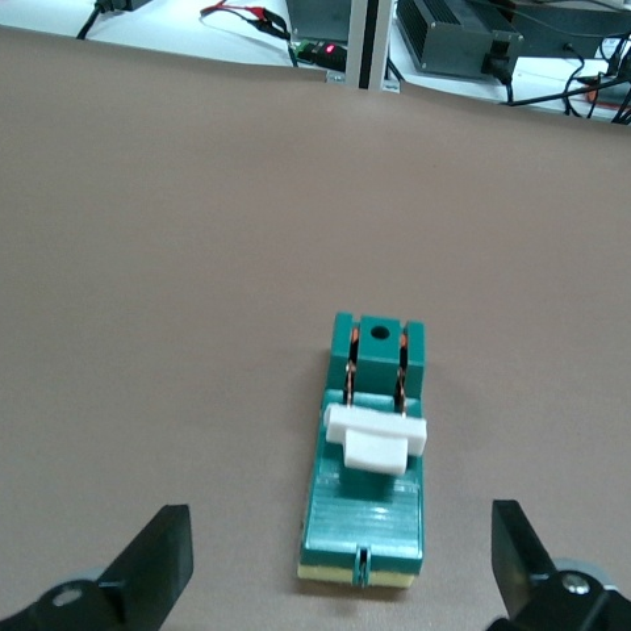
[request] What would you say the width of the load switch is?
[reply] 41 millimeters
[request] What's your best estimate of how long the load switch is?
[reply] 108 millimeters
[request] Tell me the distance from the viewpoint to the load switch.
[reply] 183 millimeters
